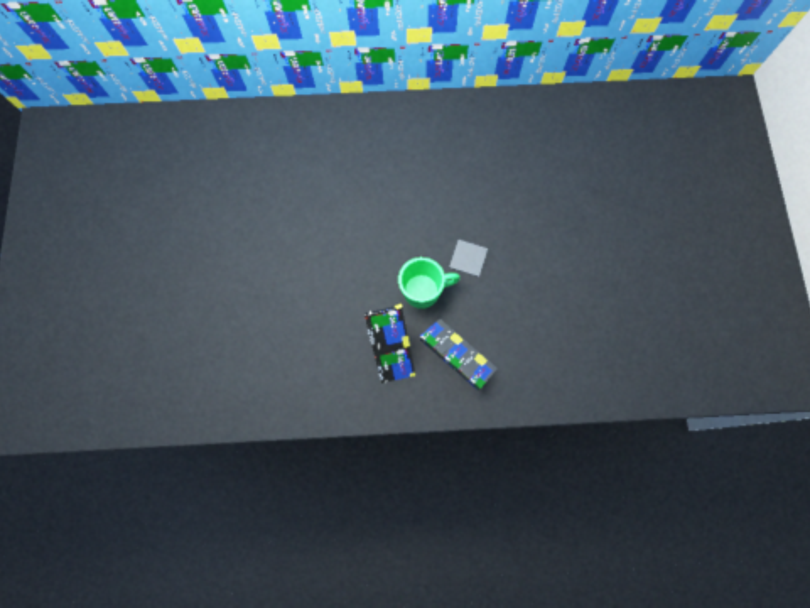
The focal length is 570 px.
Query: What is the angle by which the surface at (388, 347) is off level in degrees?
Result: 51
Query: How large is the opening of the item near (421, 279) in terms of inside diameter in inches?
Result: 3.1
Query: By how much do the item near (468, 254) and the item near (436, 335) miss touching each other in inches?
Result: 4.3
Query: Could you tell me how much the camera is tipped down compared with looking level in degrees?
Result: 75
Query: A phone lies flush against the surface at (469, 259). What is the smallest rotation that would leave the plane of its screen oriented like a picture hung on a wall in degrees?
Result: 90
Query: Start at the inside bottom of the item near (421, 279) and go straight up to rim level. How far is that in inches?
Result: 3.0
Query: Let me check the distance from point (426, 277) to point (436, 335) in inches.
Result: 5.0
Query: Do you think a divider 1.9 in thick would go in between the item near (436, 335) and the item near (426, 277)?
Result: No
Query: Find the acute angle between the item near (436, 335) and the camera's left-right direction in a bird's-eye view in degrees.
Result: 42
